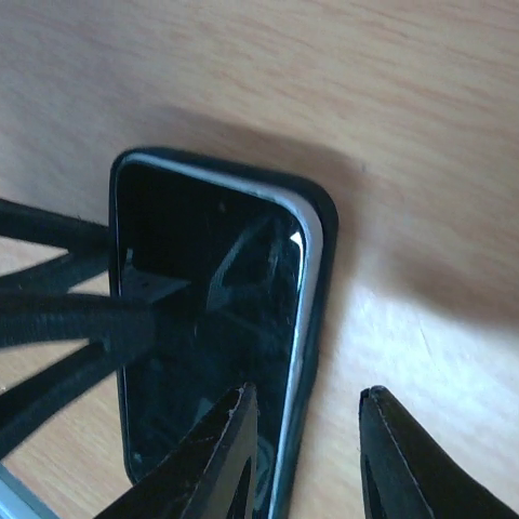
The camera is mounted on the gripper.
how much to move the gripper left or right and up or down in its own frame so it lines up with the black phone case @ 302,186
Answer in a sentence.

Aligning the claw with the black phone case @ 302,186 in the gripper frame takes 2 mm to the left and 38 mm up.

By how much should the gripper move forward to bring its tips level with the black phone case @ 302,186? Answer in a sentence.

Measured along the approach axis, the fingertips are short of the black phone case @ 302,186 by 42 mm.

